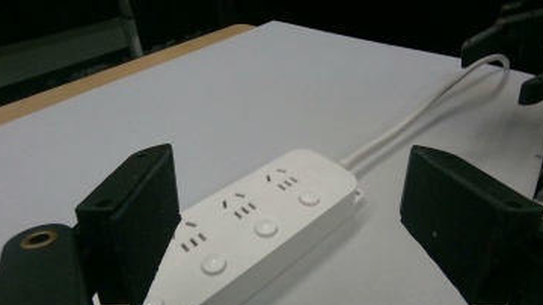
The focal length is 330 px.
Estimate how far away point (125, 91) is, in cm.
45.0
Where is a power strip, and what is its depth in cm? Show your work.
Pixel: (249, 230)
Edge pixels: (186, 212), (251, 294)
Apparent span = sqrt((251 - 186)^2 + (294 - 212)^2) = 105 px
True span ≈ 7.1 cm
Distance from the camera = focal length * true span / apparent span = 330 * 7.1 / 105 = 22.3 cm
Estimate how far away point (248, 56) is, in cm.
54.1
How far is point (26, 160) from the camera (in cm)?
33.4
